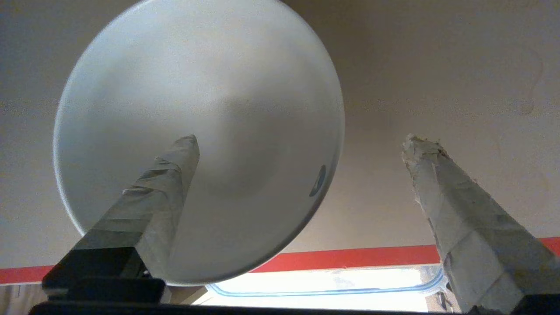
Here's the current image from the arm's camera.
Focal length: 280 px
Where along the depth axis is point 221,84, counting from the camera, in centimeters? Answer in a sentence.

The distance between the lens and point 221,84 is 15.6 cm.

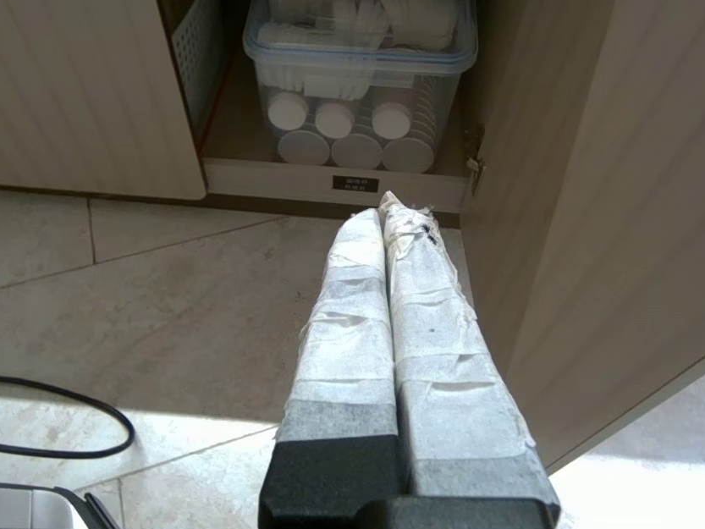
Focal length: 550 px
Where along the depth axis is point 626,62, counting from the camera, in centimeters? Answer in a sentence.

The distance between the lens and point 626,62 is 39.4 cm.

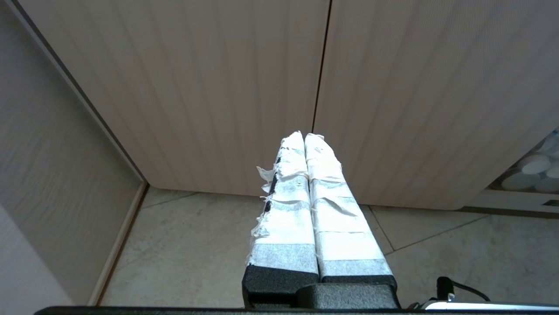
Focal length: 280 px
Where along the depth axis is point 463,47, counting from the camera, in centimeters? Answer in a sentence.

The distance between the lens and point 463,47 is 38.4 cm.

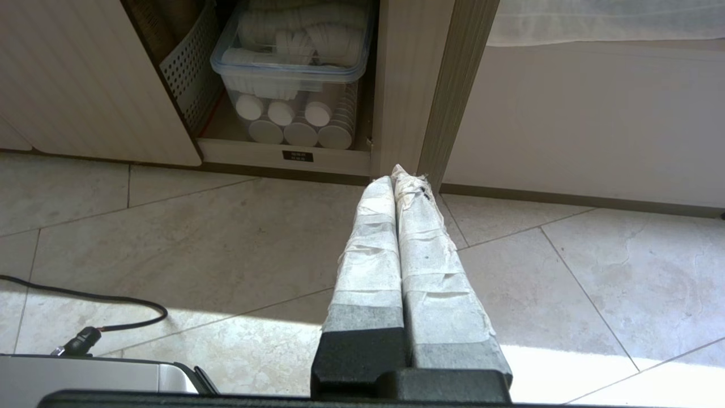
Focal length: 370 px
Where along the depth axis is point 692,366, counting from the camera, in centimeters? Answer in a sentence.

The distance between the lens and point 692,366 is 70.4 cm.

